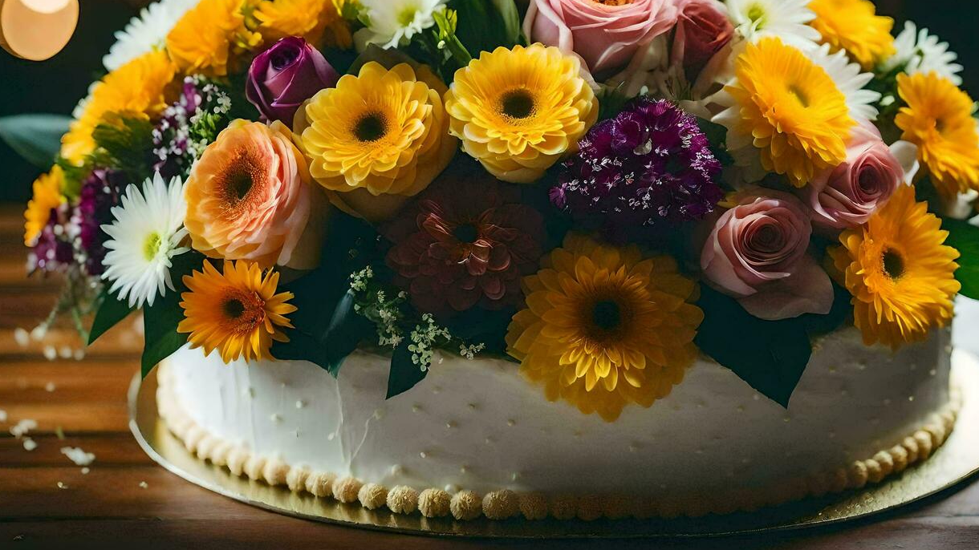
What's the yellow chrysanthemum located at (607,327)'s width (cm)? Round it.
I'd put it at 6 cm.
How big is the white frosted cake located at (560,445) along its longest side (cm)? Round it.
Around 25 cm, longest side.
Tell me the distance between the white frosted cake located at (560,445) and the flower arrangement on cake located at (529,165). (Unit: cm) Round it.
About 9 cm apart.
